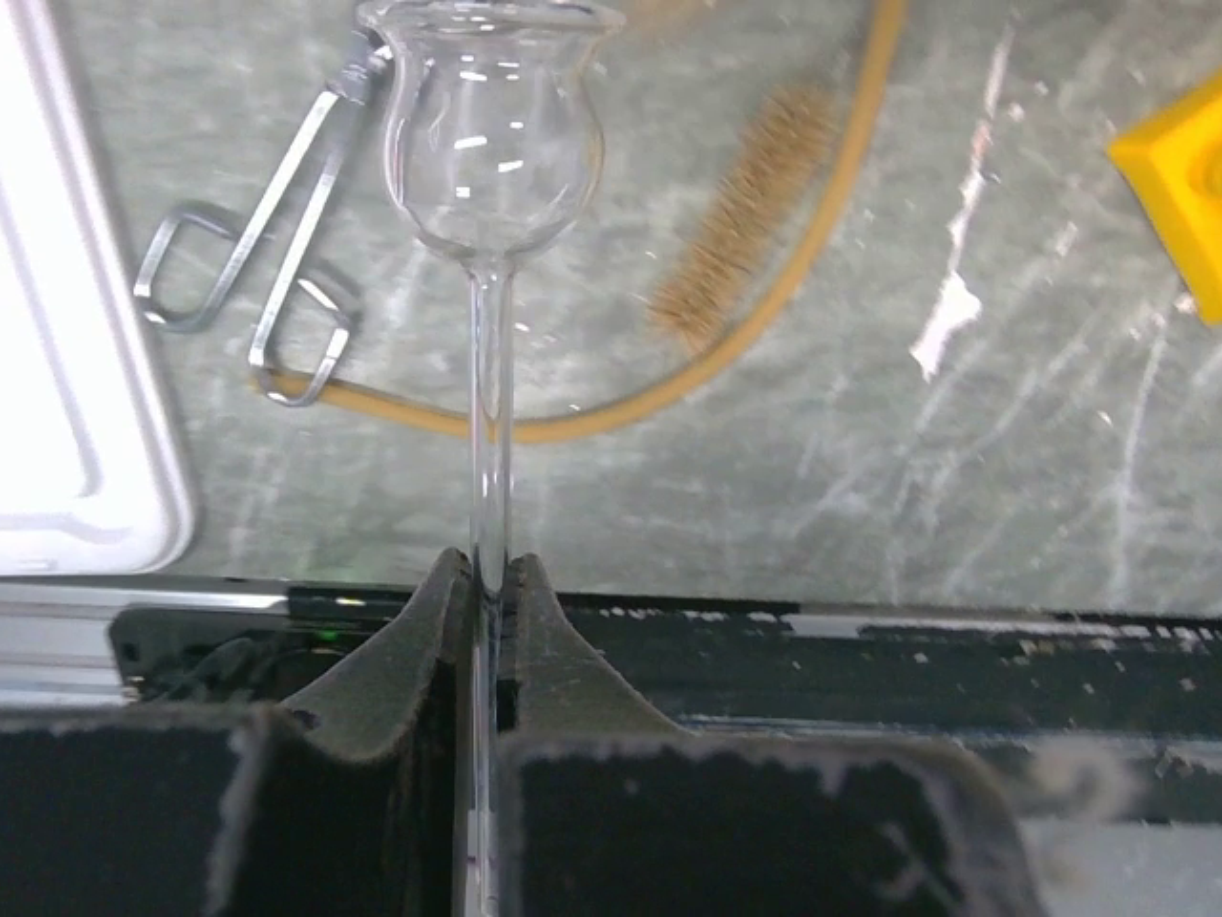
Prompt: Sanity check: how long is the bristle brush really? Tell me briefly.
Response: Somewhere around 9.2 cm.

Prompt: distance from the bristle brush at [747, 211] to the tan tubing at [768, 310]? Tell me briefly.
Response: About 3.6 cm.

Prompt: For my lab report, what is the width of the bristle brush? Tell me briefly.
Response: Around 2.5 cm, I'd say.

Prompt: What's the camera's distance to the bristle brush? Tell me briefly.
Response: Depth: 27.9 cm.

